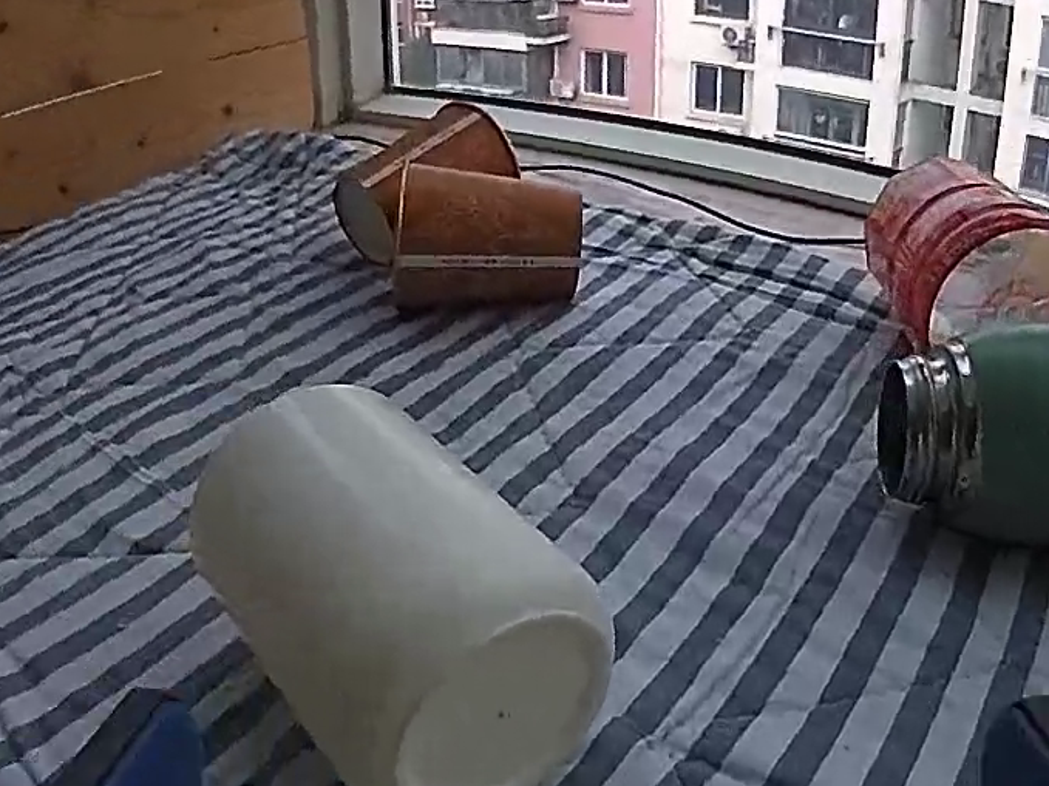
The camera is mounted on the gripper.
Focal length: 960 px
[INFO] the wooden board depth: 58.2 cm.
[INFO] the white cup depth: 18.7 cm.
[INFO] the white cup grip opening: 6.8 cm.
